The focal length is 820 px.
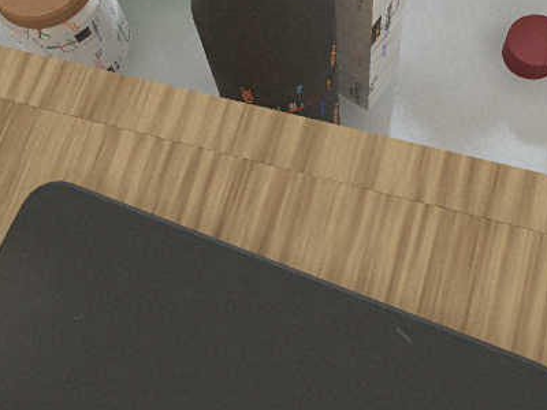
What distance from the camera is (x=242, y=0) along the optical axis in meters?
0.386

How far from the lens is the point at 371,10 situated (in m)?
0.466

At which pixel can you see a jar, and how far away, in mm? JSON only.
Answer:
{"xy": [58, 0], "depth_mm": 533}

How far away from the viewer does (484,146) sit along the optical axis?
584 millimetres

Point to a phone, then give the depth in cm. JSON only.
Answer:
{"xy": [239, 399], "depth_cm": 21.8}

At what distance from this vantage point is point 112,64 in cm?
61.3

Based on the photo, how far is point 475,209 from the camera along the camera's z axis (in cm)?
23.5

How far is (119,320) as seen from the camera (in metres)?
0.227

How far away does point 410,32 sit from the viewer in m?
0.617

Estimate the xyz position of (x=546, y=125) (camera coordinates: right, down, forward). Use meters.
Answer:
(0.195, -0.057, 0.585)

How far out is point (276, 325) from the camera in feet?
0.731

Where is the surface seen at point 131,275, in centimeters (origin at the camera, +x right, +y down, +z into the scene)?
(-3.9, 1.9, 23.1)
